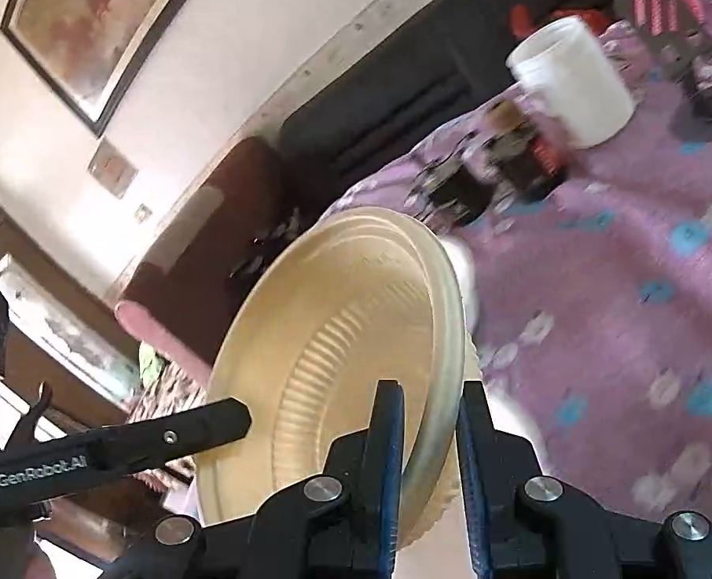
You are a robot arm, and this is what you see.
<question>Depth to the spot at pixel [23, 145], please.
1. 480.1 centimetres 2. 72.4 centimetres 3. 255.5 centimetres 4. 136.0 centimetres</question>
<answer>3. 255.5 centimetres</answer>
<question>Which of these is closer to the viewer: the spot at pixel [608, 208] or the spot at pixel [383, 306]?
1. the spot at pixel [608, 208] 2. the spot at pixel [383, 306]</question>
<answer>2. the spot at pixel [383, 306]</answer>
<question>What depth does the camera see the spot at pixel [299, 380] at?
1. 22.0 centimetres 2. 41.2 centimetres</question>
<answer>1. 22.0 centimetres</answer>
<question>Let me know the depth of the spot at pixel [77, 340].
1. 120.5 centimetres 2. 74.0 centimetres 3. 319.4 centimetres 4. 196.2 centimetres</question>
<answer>3. 319.4 centimetres</answer>
